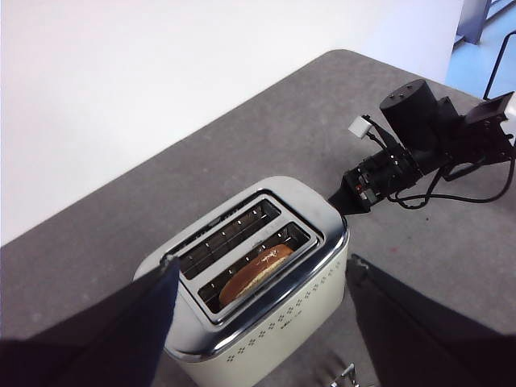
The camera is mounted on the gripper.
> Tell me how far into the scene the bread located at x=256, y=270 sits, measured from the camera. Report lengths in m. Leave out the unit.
0.415
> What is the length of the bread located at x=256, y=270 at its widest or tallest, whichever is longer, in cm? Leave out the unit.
10.1
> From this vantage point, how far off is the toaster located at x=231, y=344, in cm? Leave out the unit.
36.4
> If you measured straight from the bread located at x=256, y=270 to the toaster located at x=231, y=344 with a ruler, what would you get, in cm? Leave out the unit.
8.4
